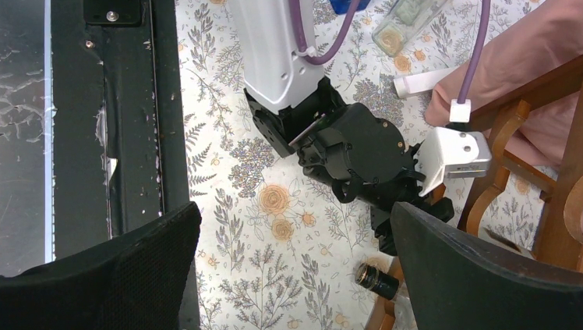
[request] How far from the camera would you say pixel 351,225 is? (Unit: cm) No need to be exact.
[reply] 47cm.
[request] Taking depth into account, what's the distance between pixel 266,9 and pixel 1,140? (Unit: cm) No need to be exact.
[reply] 38cm.
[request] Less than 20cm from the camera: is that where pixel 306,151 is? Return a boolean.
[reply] False
